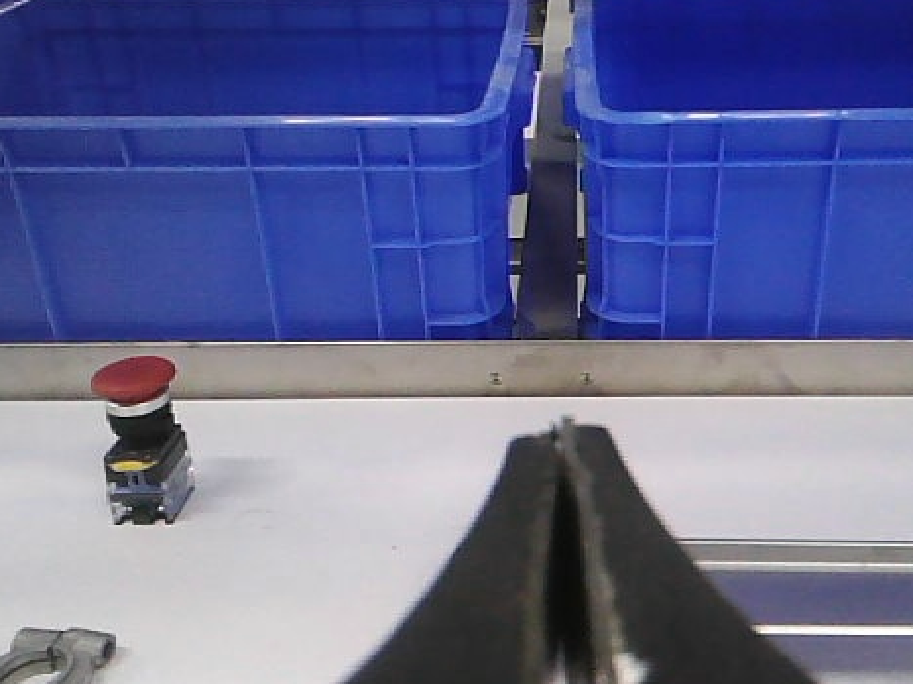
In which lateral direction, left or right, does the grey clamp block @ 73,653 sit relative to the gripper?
left
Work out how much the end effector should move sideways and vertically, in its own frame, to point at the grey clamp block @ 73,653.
left by 18.7 centimetres, down by 21.4 centimetres
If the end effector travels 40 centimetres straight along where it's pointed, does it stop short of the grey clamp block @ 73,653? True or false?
false
